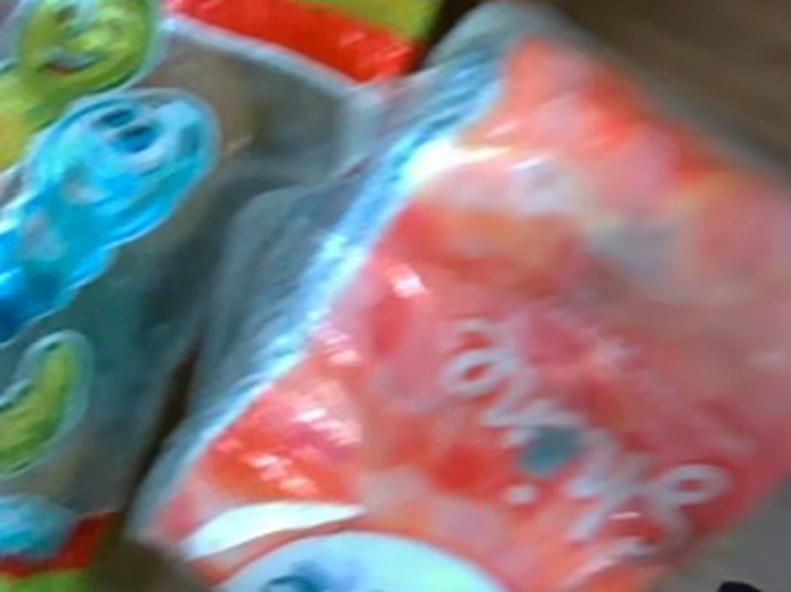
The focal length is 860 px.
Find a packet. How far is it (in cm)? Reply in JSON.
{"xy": [561, 338], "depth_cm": 8.0}
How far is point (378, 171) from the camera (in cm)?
8.2
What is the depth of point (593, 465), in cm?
8.3
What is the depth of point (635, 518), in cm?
8.6
